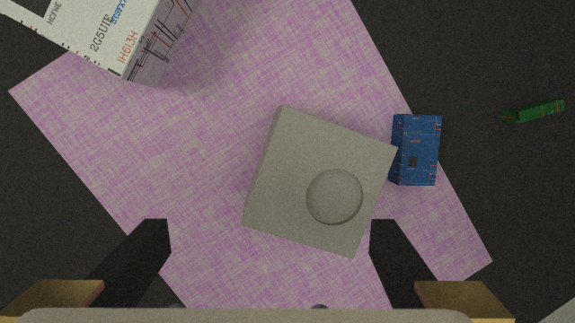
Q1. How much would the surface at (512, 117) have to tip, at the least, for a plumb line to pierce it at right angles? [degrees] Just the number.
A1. 90

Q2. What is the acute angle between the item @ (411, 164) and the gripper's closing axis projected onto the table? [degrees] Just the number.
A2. 88

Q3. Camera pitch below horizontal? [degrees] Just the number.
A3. 80

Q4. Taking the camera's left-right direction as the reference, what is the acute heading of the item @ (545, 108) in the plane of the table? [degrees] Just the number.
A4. 16

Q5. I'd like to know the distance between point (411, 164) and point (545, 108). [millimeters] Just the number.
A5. 154

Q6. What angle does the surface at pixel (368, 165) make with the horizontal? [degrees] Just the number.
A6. 0

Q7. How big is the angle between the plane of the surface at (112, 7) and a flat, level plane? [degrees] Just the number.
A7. 0

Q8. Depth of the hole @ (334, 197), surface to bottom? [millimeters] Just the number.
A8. 6

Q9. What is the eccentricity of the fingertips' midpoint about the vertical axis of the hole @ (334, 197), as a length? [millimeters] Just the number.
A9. 58

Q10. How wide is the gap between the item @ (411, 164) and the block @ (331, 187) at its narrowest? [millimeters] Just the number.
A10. 30

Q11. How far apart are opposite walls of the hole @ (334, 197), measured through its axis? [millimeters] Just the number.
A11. 49

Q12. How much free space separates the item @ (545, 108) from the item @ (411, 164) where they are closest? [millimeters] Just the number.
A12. 84

